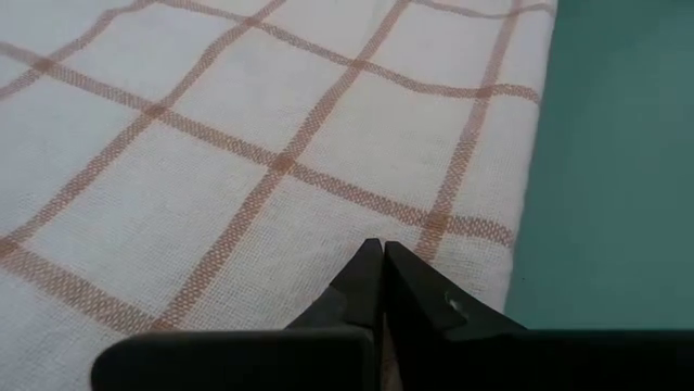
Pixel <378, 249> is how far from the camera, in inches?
3.9 in.
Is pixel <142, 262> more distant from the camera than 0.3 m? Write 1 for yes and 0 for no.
0
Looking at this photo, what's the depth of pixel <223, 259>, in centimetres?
12.4 cm.
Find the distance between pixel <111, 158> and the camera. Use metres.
0.143 m.
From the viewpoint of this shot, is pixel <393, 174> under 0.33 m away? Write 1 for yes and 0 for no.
1
